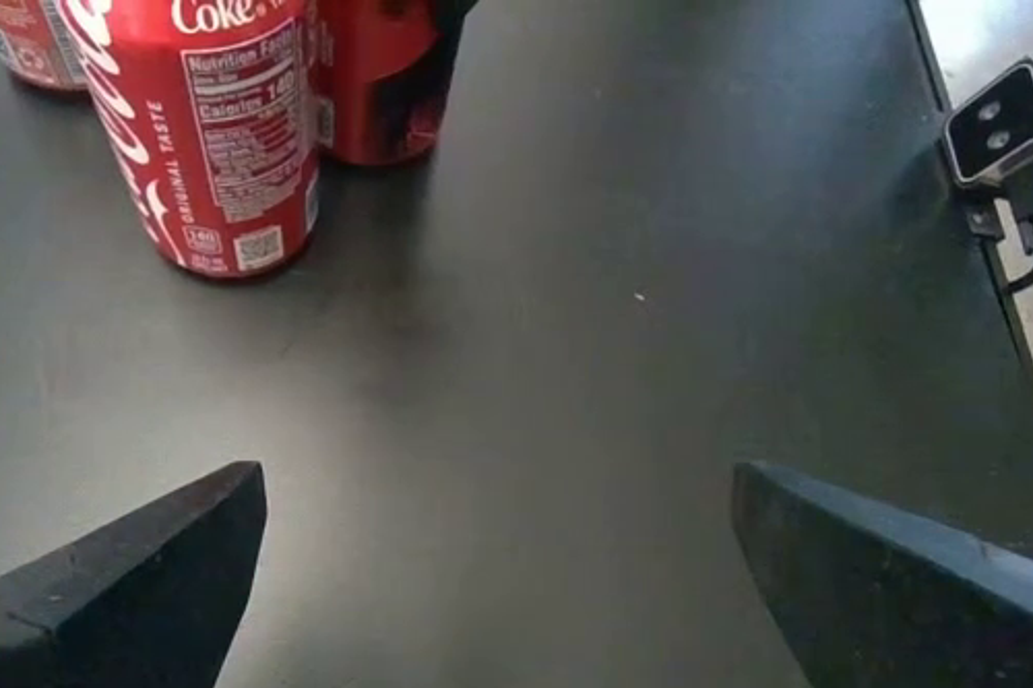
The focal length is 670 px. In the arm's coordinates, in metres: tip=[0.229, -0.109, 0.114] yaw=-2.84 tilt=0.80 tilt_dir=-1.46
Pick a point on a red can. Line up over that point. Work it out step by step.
Red can: pixel (222, 124)
Going straight down, the gripper lands at: (403, 591)
Error right in the image ≈ -0.064 m
Error up in the image ≈ 0.109 m
Image right, in the arm's axes = (cos(yaw), sin(yaw)) = (cos(-2.84), sin(-2.84)) = (-0.955, -0.297)
Image up, in the arm's axes = (-sin(yaw), cos(yaw)) = (0.297, -0.955)
Move = error right × image right + error up × image up = -0.064 × (-0.955, -0.297) + 0.109 × (0.297, -0.955) = (0.093, -0.085) m
Target = tip + move = (0.229, -0.109) + (0.093, -0.085) = (0.322, -0.194) m
Distance to move = √(0.093² + (-0.085)²) = 0.126 m
Already lined up (within 0.02 m)? 0.126 ≥ 0.02, so no
